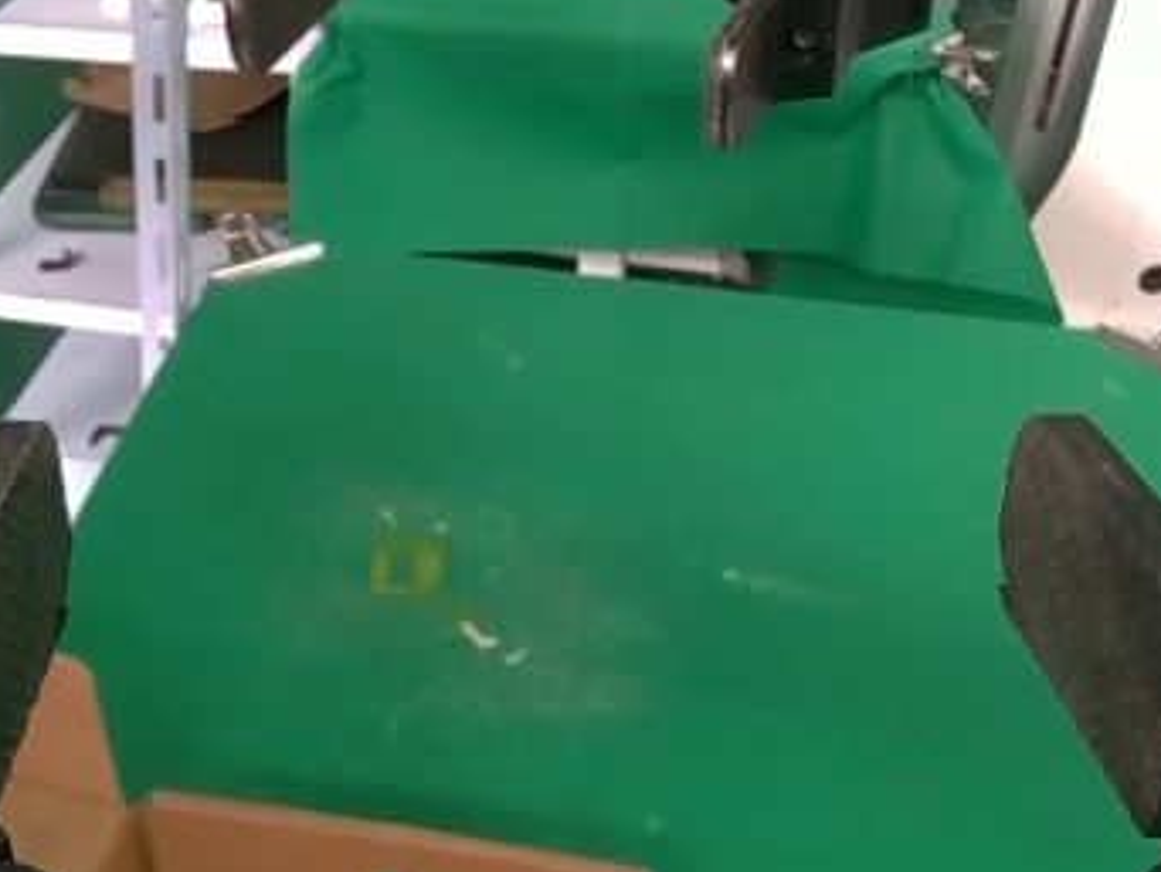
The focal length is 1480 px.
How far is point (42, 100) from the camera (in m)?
2.73
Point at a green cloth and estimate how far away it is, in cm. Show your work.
Pixel: (500, 86)
Opposite edges: (298, 89), (1000, 159)
Apparent size = √((1000 − 298)² + (159 − 89)²) = 705 px
Actual size ≈ 62.7 cm
Distance = focal length × actual size / apparent size = 1480 × 62.7 / 705 = 131.6 cm
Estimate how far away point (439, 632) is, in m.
0.64
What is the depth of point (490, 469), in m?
0.74
